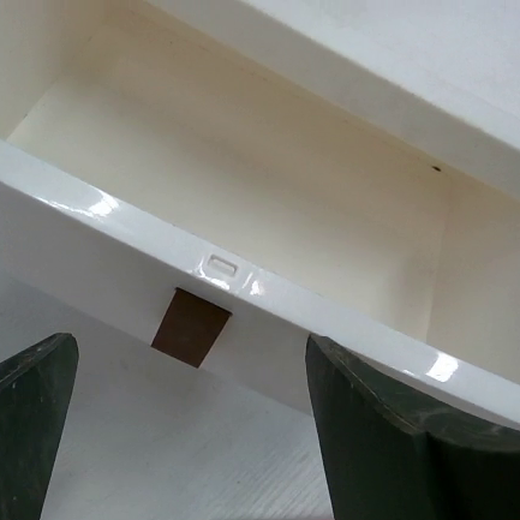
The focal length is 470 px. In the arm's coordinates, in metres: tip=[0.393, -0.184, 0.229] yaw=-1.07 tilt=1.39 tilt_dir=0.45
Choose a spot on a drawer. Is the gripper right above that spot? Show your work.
Drawer: pixel (234, 153)
Where the gripper would land: (124, 455)
Gap right in the image ≈ 0.030 m
Gap up in the image ≈ 0.128 m
Image right, in the arm's axes = (cos(yaw), sin(yaw)) = (cos(-1.07), sin(-1.07)) = (0.480, -0.877)
Image up, in the arm's axes = (-sin(yaw), cos(yaw)) = (0.877, 0.480)
Move = gap right × image right + gap up × image up = 0.030 × (0.480, -0.877) + 0.128 × (0.877, 0.480) = (0.127, 0.035) m
Target = tip + move = (0.393, -0.184) + (0.127, 0.035) = (0.520, -0.149) m
Distance to move = √(0.127² + 0.035²) = 0.132 m
Lined up (within 0.02 m)? 0.132 ≥ 0.02, so no
